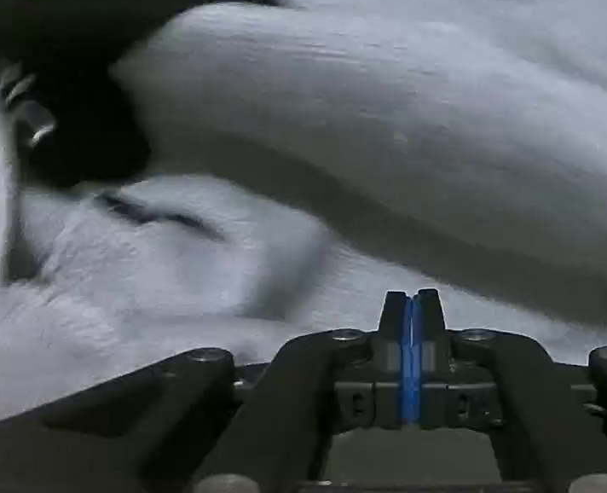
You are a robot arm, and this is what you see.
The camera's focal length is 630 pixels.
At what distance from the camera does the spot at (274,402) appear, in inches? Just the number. 3.0
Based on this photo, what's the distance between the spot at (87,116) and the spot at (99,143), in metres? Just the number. 0.010
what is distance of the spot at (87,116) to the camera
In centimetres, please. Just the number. 20.6
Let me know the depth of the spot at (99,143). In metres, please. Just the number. 0.207
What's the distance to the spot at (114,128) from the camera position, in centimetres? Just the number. 20.6
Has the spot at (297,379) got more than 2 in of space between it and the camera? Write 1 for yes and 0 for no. 1
